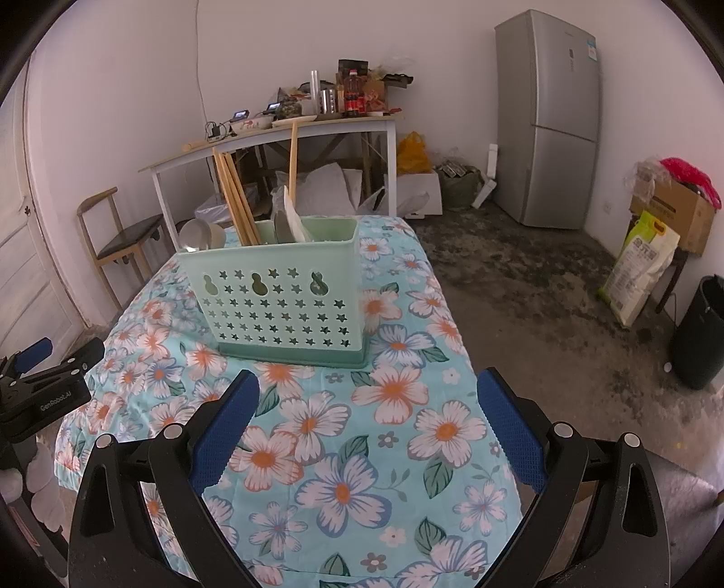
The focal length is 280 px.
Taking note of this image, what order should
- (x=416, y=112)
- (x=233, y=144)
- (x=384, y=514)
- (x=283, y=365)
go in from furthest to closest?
1. (x=416, y=112)
2. (x=233, y=144)
3. (x=283, y=365)
4. (x=384, y=514)

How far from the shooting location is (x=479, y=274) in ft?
4.150

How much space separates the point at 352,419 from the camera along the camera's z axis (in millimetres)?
243

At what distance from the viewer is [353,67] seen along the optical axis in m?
1.300

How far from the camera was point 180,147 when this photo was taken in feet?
5.100

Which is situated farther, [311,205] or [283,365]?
[311,205]

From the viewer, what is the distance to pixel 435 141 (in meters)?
1.791

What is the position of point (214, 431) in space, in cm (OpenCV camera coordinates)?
(-4.6, 4.0, 6.7)

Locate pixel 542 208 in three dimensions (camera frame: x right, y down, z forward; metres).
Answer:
(1.167, -0.597, 1.541)

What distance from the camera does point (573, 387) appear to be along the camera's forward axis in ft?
2.461

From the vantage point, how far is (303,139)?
5.687ft

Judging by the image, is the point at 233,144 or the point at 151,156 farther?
the point at 151,156

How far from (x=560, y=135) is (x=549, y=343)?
4.406ft

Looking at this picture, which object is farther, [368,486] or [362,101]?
[362,101]

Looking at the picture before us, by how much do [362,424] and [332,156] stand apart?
6.312 ft

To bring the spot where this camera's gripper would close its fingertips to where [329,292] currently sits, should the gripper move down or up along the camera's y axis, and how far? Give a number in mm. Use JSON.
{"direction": "up", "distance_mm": 41}

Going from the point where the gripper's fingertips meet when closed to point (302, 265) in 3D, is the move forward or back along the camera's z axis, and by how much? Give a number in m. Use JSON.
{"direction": "forward", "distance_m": 0.096}

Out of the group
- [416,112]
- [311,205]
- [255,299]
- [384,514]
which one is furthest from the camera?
[416,112]

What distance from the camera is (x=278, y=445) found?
22.0cm

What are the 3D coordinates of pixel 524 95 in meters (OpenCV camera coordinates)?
(1.003, -1.298, 1.222)

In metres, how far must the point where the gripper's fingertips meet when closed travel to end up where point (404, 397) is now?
0.145

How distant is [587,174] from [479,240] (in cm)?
102.3

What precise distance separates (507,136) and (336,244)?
2025 mm

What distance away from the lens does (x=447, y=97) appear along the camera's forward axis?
5.255 ft

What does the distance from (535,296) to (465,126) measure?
4.585 feet

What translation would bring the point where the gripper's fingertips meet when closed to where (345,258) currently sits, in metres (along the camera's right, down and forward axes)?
(-0.019, -0.068, 0.092)

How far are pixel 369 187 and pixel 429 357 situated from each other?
4.845ft
